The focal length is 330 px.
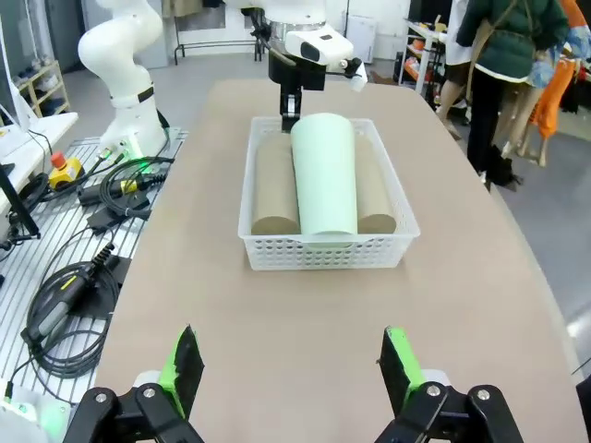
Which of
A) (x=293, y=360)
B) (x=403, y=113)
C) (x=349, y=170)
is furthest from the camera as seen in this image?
(x=403, y=113)

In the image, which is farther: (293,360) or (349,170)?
(349,170)

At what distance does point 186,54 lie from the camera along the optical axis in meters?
3.578

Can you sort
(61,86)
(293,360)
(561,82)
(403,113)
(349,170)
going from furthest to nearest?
(61,86)
(561,82)
(403,113)
(349,170)
(293,360)

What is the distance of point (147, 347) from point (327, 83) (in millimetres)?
804

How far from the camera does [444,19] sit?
8.052 feet

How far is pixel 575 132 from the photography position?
2.803 meters

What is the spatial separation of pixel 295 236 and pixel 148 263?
0.210 m

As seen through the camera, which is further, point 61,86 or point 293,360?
point 61,86

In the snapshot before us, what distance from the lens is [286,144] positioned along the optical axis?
1.521ft

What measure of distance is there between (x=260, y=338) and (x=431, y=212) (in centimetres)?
33.3

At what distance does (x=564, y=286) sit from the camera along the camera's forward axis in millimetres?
1400

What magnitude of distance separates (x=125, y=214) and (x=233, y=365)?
480mm

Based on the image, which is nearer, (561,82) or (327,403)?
(327,403)

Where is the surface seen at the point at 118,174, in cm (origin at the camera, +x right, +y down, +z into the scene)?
(-44.0, -14.4, 73.9)

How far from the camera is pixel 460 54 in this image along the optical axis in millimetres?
1684

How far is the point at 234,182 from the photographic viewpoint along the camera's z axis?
54.8 cm

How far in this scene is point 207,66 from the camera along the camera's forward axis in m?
3.279

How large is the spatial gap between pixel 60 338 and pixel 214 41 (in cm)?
392.4

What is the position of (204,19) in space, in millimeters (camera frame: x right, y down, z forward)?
(-1080, -2490, 3252)

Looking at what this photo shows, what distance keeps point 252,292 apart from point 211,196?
0.644ft

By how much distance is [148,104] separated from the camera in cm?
74.2

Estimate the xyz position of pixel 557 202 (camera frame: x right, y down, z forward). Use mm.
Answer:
(1876, -222, 1895)
